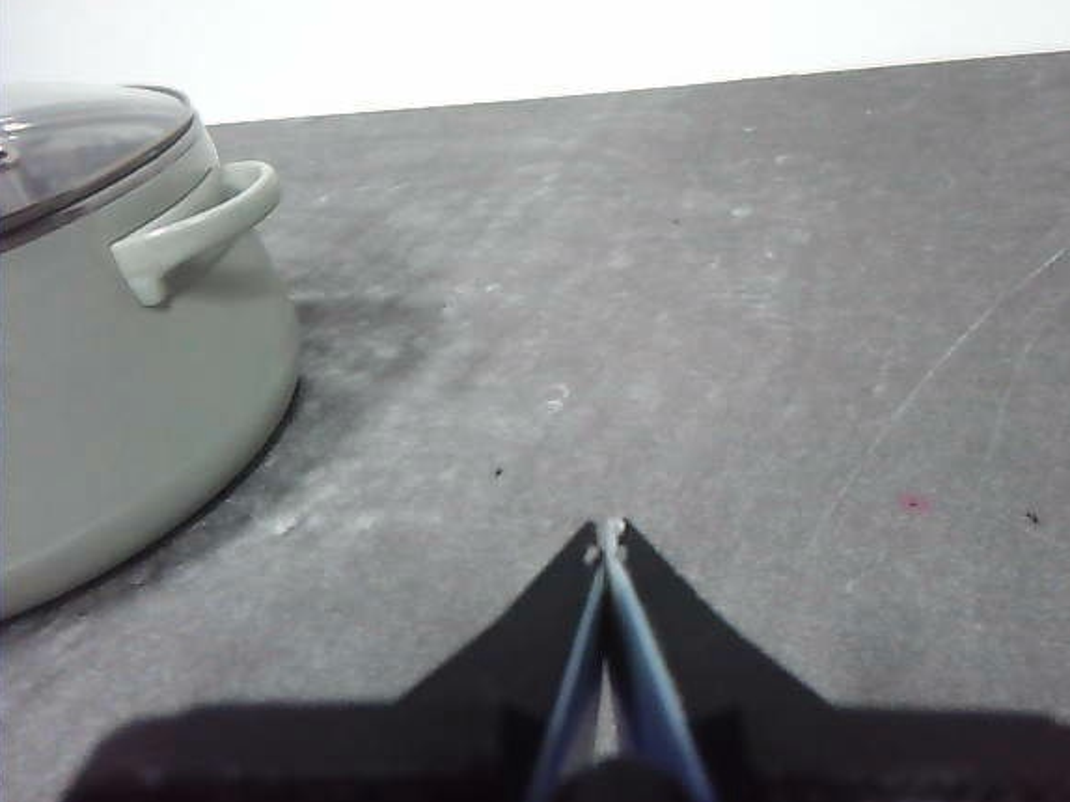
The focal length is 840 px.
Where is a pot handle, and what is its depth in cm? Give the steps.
Location: (151, 250)
Endpoints: (127, 280), (275, 176)
Span in pixels = √((275 - 127)² + (280 - 176)²) = 181 px
Physical span ≈ 6.2 cm
Depth = focal length × physical span / span in pixels = 840 × 6.2 / 181 = 28.8 cm
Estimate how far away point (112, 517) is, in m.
0.30
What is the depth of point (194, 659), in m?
0.29
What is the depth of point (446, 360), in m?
0.42
